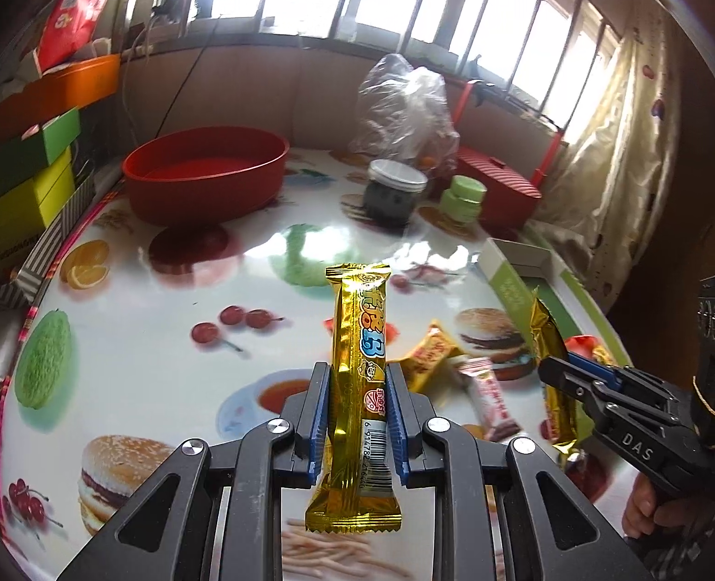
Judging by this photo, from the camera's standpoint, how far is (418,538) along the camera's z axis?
116 millimetres

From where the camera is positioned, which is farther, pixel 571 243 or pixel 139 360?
pixel 571 243

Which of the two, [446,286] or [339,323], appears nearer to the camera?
[339,323]

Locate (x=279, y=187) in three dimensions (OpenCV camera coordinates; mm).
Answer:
(-97, -129, 329)

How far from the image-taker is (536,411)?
19.5 centimetres

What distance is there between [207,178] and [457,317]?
26.9 cm

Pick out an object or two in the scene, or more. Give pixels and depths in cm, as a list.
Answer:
- printed table (140, 322): 16.7 cm
- green box (508, 285): 27.5 cm
- gold snack bar (360, 372): 10.8 cm

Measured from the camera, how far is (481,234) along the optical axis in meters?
0.395

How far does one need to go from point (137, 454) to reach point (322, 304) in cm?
17.7

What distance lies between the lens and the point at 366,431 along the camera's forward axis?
3.68 inches

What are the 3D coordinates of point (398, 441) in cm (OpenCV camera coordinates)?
(1.2, 4.5, 7.5)

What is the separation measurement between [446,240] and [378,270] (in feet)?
0.757

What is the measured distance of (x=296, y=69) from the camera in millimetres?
387

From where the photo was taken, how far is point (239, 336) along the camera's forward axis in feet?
0.611

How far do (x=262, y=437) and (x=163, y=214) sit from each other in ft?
0.866

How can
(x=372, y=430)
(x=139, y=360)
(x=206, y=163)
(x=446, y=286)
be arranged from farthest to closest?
1. (x=206, y=163)
2. (x=446, y=286)
3. (x=139, y=360)
4. (x=372, y=430)

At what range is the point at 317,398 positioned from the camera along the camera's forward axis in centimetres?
9.1

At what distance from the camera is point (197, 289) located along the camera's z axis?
20.3cm
